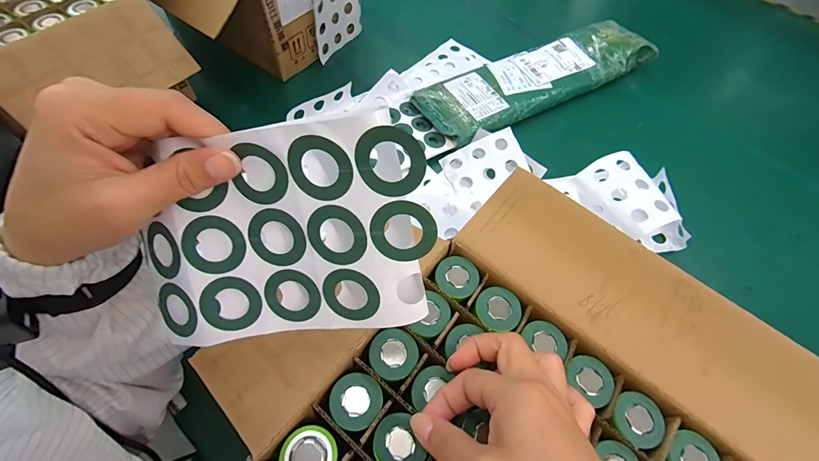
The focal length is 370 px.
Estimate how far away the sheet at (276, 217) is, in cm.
18.8
